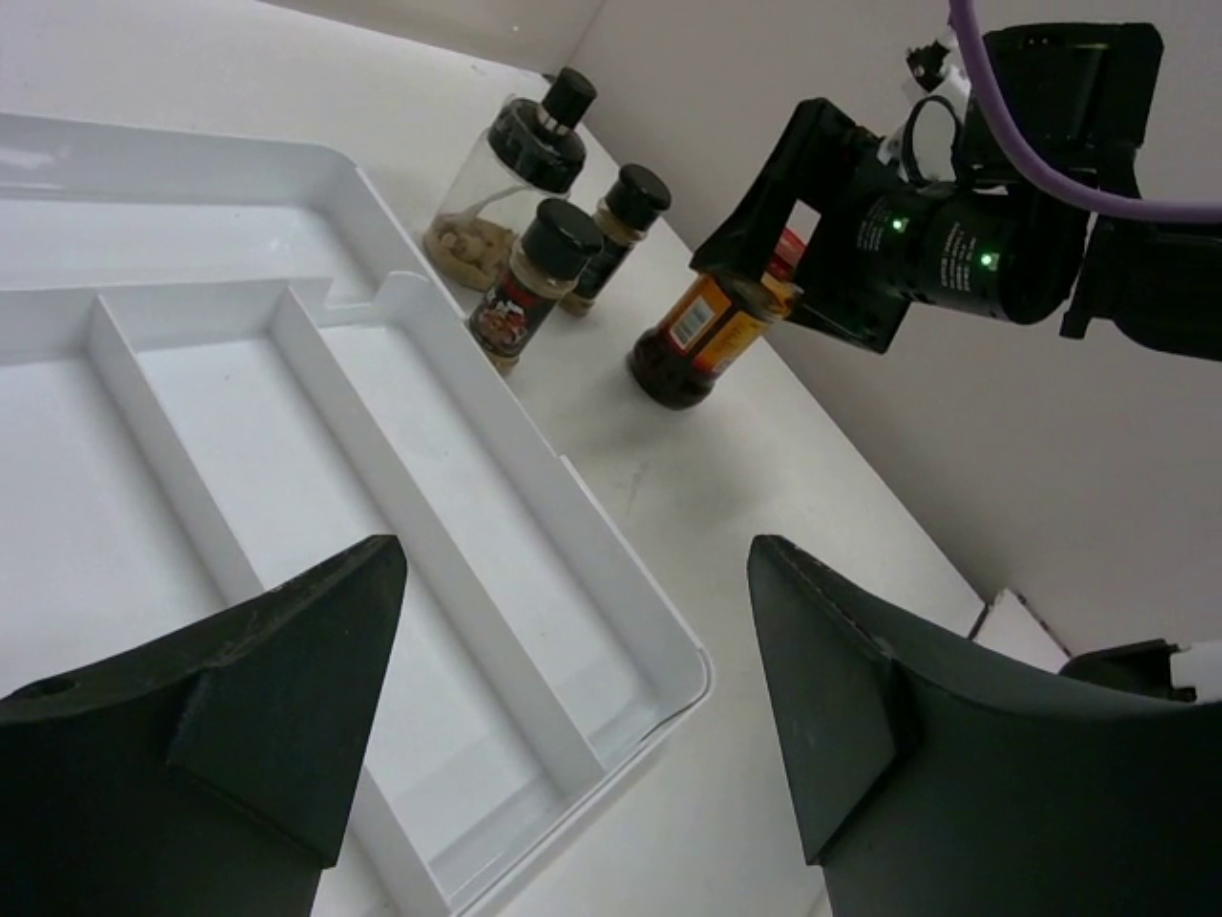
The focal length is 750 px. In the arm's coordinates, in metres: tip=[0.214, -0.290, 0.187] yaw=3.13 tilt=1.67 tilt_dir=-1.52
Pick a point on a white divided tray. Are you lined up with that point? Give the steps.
White divided tray: at (235, 400)
Where the gripper would land, going straight down: (305, 824)
Gap right in the picture ≈ -0.081 m
Gap up in the picture ≈ 0.163 m
Picture right, in the arm's axes = (cos(yaw), sin(yaw)) = (cos(3.13), sin(3.13)) = (-1.000, 0.012)
Picture up, in the arm's axes = (-sin(yaw), cos(yaw)) = (-0.012, -1.000)
Move = gap right * picture right + gap up * picture up = -0.081 * (-1.000, 0.012) + 0.163 * (-0.012, -1.000) = (0.079, -0.164) m
Target = tip + move = (0.214, -0.290) + (0.079, -0.164) = (0.293, -0.454) m
Distance to move = sqrt(0.079^2 + (-0.164)^2) = 0.182 m
Lined up (within 0.02 m)? 0.182 >= 0.02, so no
